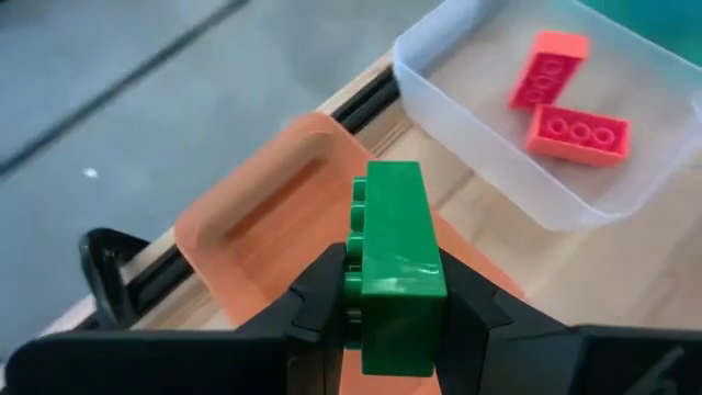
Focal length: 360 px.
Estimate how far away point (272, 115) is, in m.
1.173
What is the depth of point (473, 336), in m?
0.066
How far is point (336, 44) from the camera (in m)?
1.257
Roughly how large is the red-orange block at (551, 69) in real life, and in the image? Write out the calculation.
Actual span ≈ 5.9 cm
Opposite edges: (534, 107), (568, 33)
Apparent span = √((568 − 534)² + (107 − 33)²) = 81 px
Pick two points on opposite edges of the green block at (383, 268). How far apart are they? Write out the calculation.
Actual span ≈ 2.4 cm
Opposite edges: (348, 267), (442, 270)
Apparent span = √((442 − 348)² + (270 − 267)²) = 94 px
